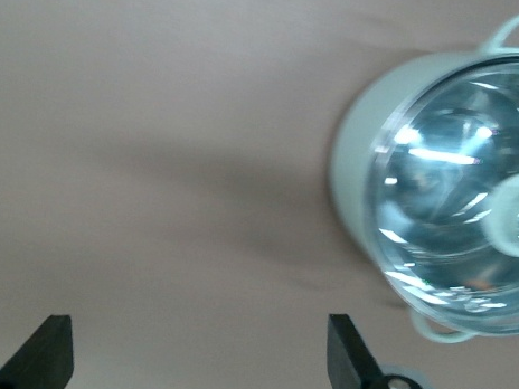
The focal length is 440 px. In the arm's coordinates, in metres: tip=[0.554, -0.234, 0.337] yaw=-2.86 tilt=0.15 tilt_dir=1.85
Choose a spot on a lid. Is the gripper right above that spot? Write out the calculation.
Lid: pixel (509, 247)
Spot straight below the gripper: (219, 145)
Error right in the image ≈ 0.232 m
Error up in the image ≈ -0.054 m
Image right, in the arm's axes = (cos(yaw), sin(yaw)) = (cos(-2.86), sin(-2.86)) = (-0.961, -0.278)
Image up, in the arm's axes = (-sin(yaw), cos(yaw)) = (0.278, -0.961)
Move = error right · image right + error up · image up = 0.232 · (-0.961, -0.278) + (-0.054) · (0.278, -0.961) = (-0.238, -0.013) m
Target = tip + move = (0.554, -0.234) + (-0.238, -0.013) = (0.316, -0.247) m
Length of the move = √((-0.238)² + (-0.013)²) = 0.238 m
Lined up (within 0.02 m)? 0.238 ≥ 0.02, so no
